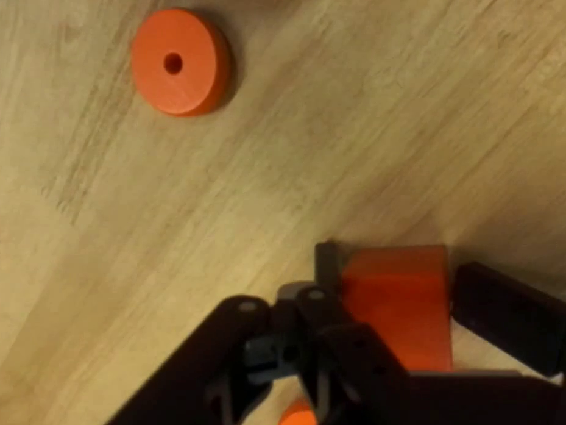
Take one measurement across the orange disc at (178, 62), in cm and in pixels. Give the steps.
Physical span: about 3.6 cm
Edge pixels: (131, 62), (230, 62)
Span in the image = 230 - 131 = 99 px
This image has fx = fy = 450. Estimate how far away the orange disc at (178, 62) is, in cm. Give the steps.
Depth = focal length * physical span / span in the image = 450 * 3.6 / 99 = 16.4 cm
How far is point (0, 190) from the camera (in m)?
0.210
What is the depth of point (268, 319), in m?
0.118
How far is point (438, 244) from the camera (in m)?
0.155
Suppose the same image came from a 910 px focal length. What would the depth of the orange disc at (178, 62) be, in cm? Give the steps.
Depth = focal length * physical span / span in the image = 910 * 3.6 / 99 = 33.1 cm
